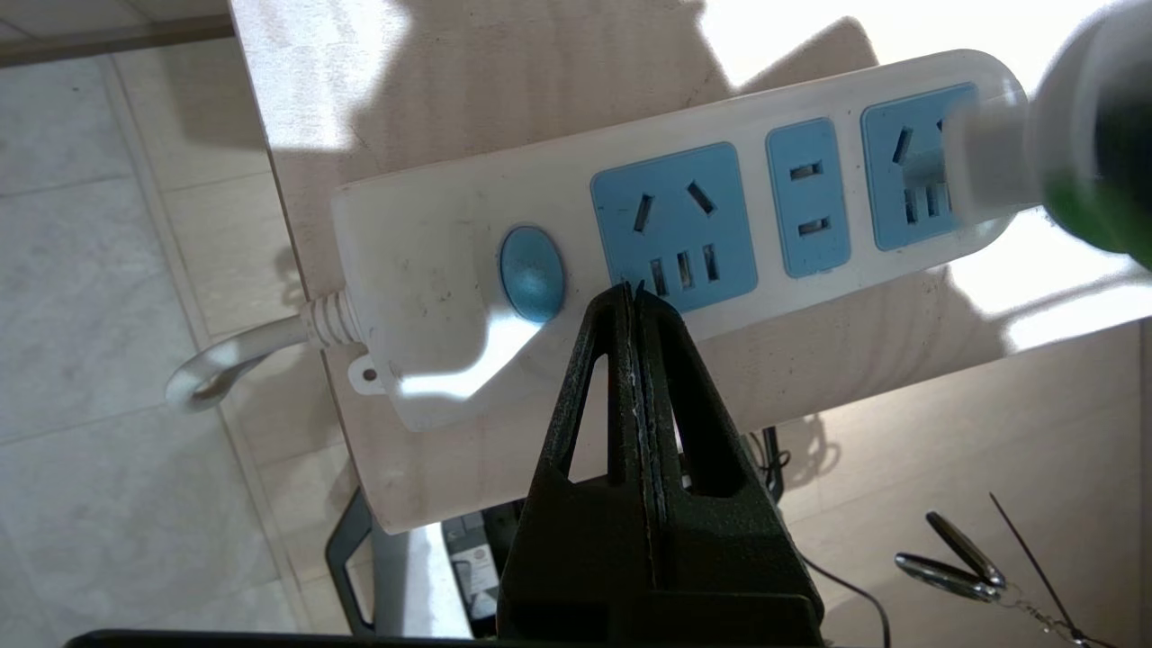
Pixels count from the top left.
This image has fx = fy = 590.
Query: Guess the length of the round blue button seen at (532, 274). Round it.
Result: Roughly 2 centimetres
Query: From where this photo was taken, how far away is the round blue button seen at (532, 274)? Round it.
Result: Roughly 12 centimetres
Query: The socket seen at (913, 184) — depth? Round it.
Result: Roughly 14 centimetres
